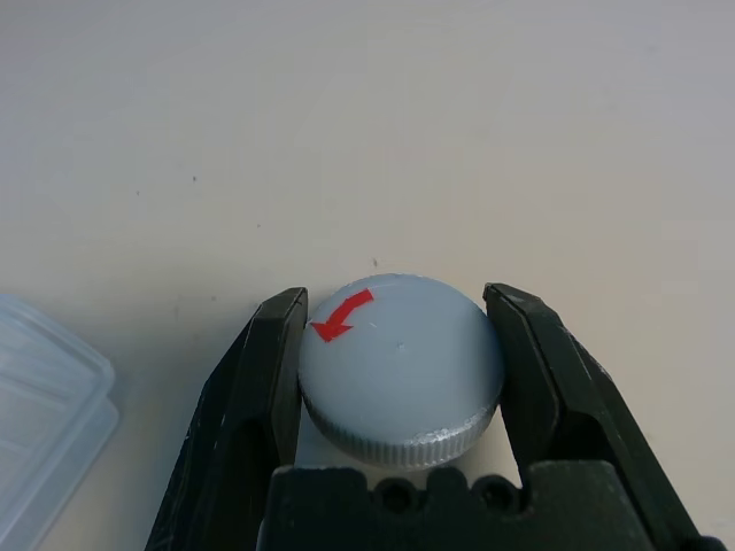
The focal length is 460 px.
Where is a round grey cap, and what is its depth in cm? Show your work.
Pixel: (402, 364)
Endpoints: (301, 351), (499, 391)
Apparent size = sqrt((499 - 301)^2 + (391 - 351)^2) = 202 px
Real size ≈ 4.8 cm
Distance from the camera = focal length * real size / apparent size = 460 * 4.8 / 202 = 10.9 cm
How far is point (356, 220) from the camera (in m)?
0.169
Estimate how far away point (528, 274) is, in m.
0.151
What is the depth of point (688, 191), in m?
0.175
